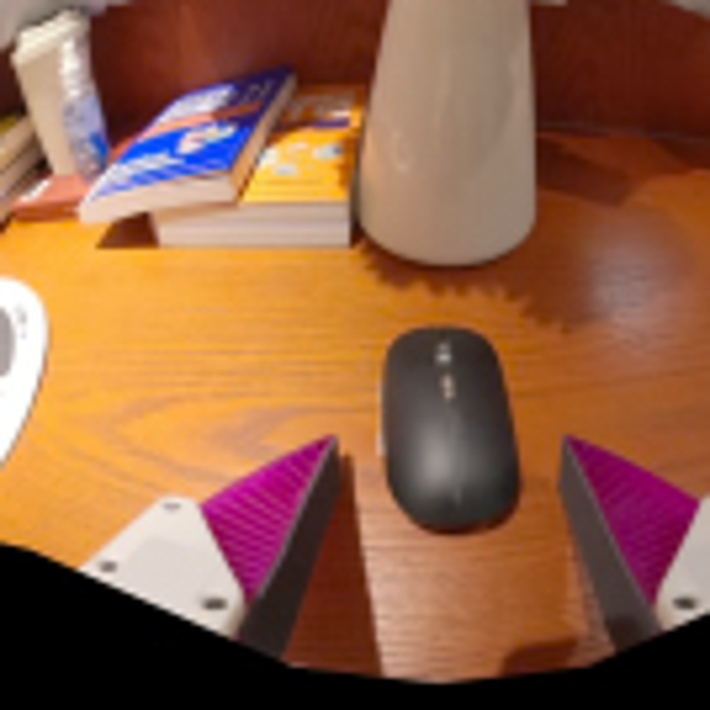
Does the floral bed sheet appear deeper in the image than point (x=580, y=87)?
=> not found
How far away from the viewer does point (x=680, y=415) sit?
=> about 20.6 cm
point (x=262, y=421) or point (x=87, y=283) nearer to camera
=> point (x=262, y=421)
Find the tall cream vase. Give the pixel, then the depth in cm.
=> (x=453, y=82), 21.5 cm
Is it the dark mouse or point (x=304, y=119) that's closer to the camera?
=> the dark mouse
